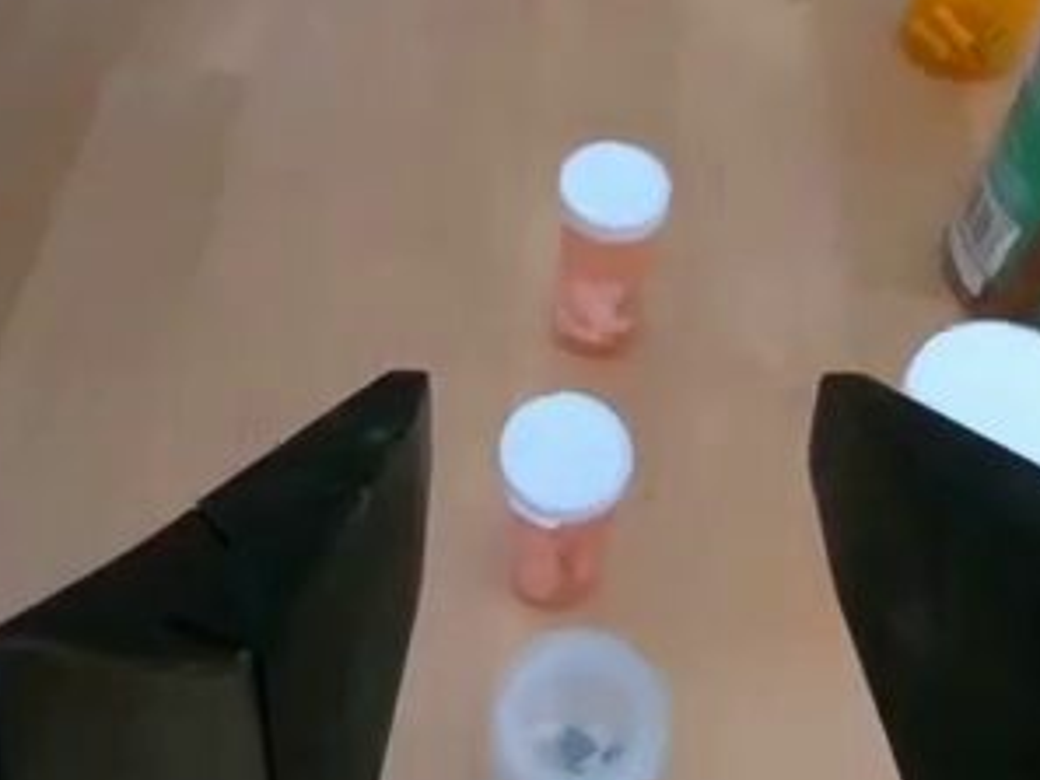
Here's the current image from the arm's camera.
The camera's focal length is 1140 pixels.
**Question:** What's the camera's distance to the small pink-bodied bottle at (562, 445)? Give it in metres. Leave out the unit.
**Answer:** 0.232

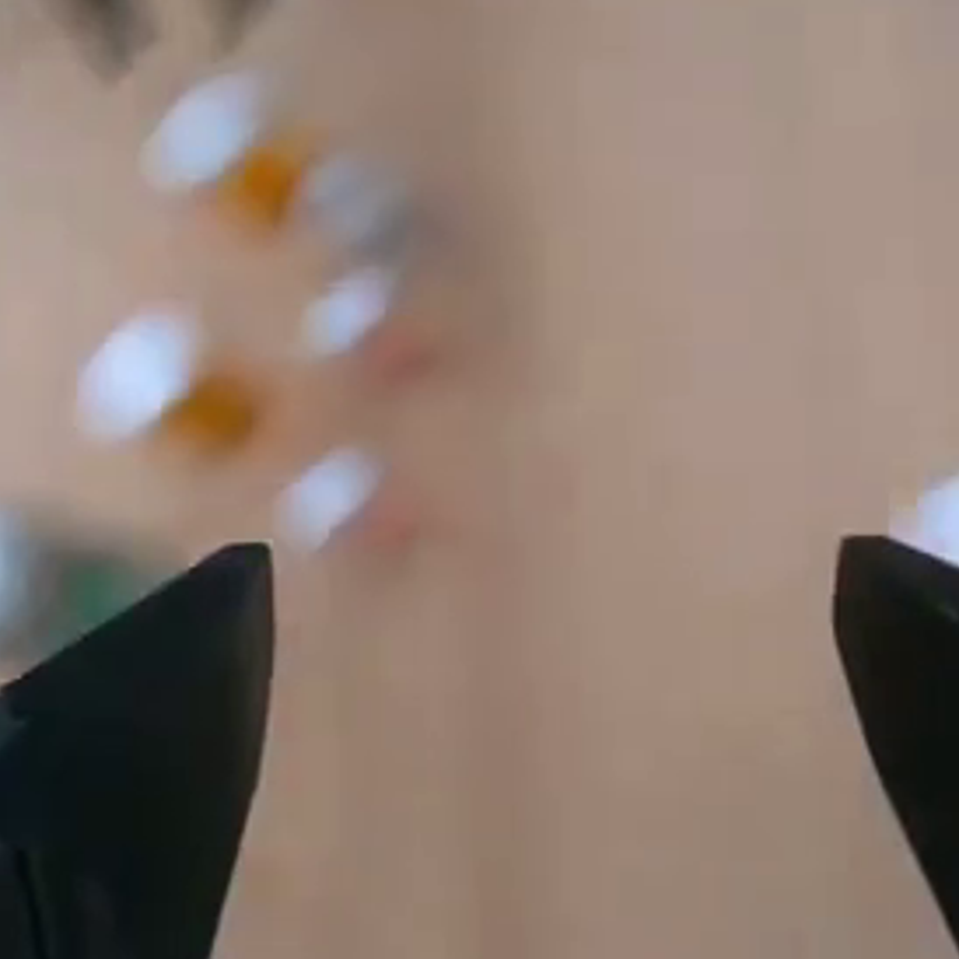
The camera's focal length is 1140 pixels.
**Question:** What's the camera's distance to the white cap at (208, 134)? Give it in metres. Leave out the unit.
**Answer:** 0.560

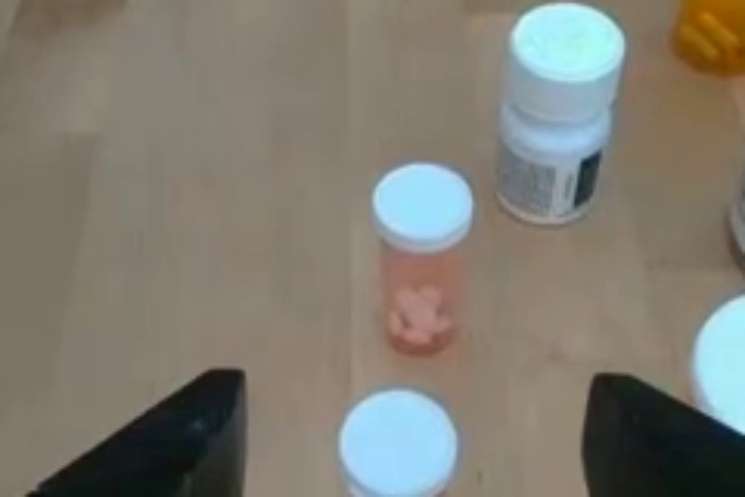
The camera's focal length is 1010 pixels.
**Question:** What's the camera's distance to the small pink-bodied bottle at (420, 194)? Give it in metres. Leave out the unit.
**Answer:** 0.277

